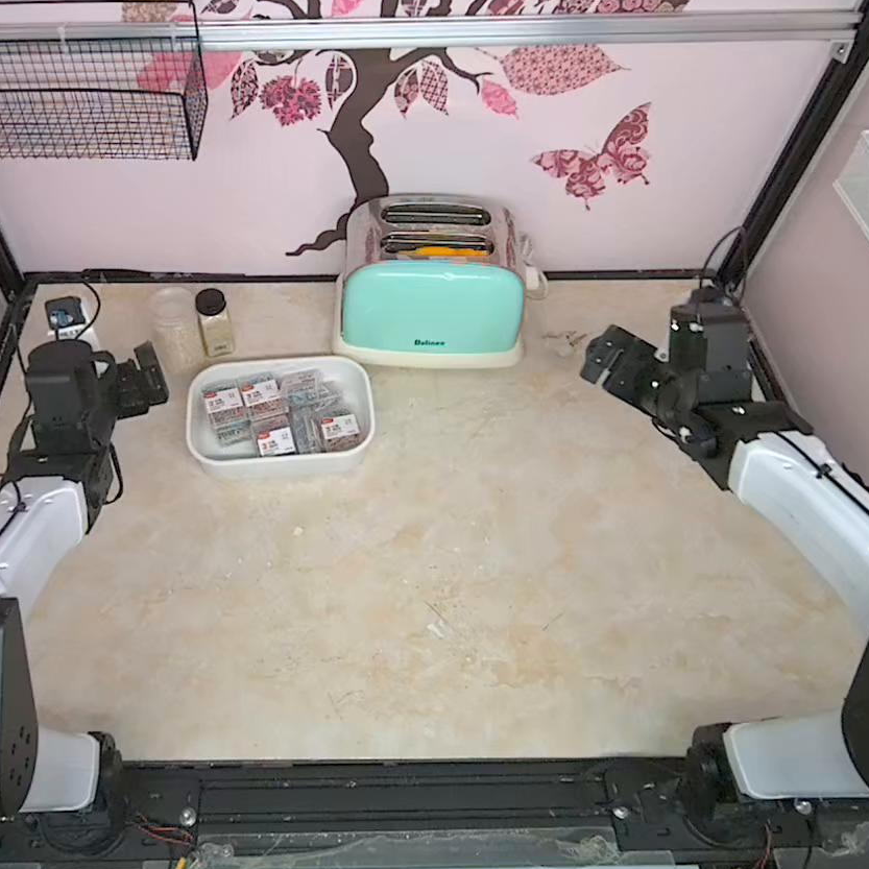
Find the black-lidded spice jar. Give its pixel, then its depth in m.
(216, 339), 1.098 m
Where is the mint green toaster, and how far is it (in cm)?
(434, 280), 99.5 cm
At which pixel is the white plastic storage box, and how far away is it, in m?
(272, 416), 1.014 m
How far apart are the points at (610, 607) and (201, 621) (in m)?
0.485
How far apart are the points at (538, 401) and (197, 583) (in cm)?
52.8
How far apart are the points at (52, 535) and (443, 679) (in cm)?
48.4
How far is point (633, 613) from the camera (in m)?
0.888
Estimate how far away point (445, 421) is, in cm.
106.9
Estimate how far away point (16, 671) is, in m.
0.457
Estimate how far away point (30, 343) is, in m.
1.175
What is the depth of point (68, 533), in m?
0.610
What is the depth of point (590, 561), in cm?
92.8
